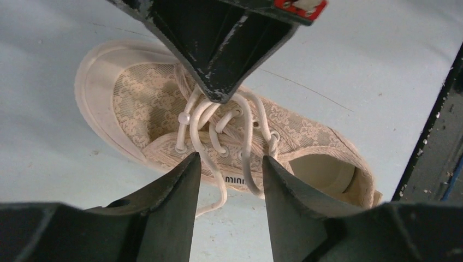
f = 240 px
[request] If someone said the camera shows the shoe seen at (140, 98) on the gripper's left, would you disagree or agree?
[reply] agree
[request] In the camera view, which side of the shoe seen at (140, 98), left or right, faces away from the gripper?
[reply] left
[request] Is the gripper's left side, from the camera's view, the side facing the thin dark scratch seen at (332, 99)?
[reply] no
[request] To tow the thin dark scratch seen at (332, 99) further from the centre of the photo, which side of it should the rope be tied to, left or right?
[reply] right
